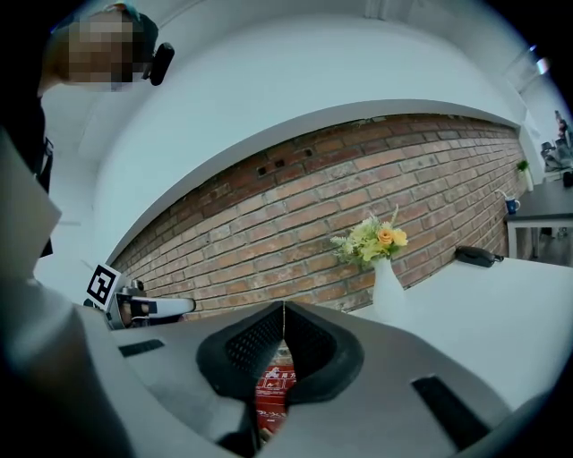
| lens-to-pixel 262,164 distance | 50.5cm |
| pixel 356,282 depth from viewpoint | 43.4cm |
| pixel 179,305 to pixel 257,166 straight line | 51.4cm |
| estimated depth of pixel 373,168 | 43.2cm |
